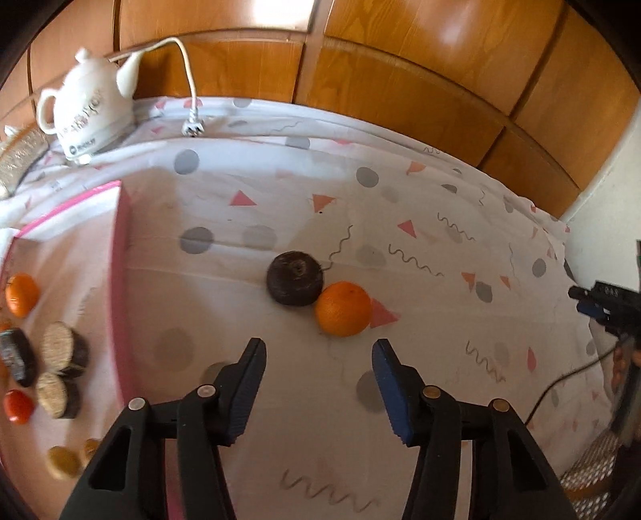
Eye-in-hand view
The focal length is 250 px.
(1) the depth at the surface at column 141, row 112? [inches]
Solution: 11.0 inches
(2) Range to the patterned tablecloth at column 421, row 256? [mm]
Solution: 248 millimeters
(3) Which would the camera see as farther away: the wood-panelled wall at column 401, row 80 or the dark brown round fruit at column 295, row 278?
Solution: The wood-panelled wall
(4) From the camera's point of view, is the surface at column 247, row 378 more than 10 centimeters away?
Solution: No
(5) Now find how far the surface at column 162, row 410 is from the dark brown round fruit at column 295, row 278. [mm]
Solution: 122 millimeters
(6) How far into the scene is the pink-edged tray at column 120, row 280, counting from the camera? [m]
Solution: 0.143 meters
